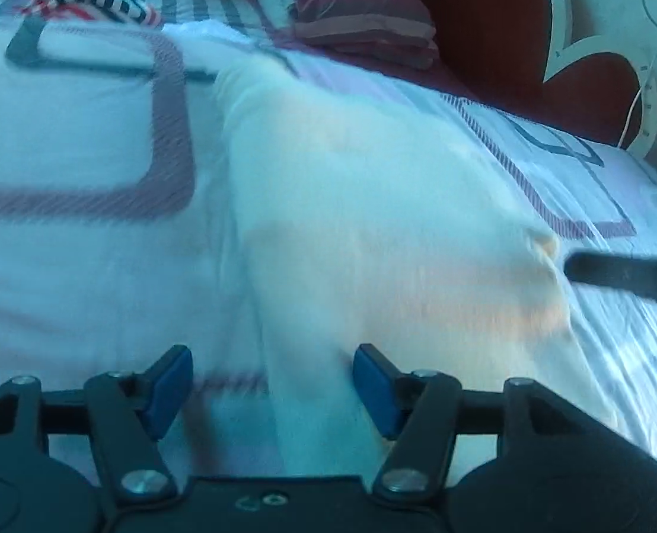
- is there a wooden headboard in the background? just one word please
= yes
- What's the distance to the point at (563, 166) from the camera position, in millimeters? Digits only.
= 506
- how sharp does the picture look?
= it's rather soft and a bit blurry.
- which of the point at (140, 13) and the bed sheet at (20, 144) does the camera see from farther away
= point at (140, 13)
- The pale white-and-peach small garment at (381, 217) vs the point at (366, 439), which is nearer the lens?
= point at (366, 439)
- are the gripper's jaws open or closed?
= open
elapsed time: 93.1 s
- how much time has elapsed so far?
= 93.1 seconds have elapsed.
- What's the as-the-crow-flies distance from the pale white-and-peach small garment at (381, 217) to the bed sheet at (20, 144), in millimeters? Digits only.
= 202
